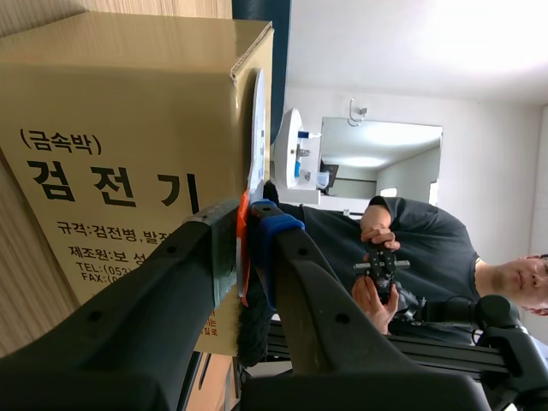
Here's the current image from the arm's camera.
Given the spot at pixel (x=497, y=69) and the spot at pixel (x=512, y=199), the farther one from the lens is the spot at pixel (x=512, y=199).
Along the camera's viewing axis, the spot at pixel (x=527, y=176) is 2.41 m out.
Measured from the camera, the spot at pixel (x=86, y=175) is 0.14 m away.
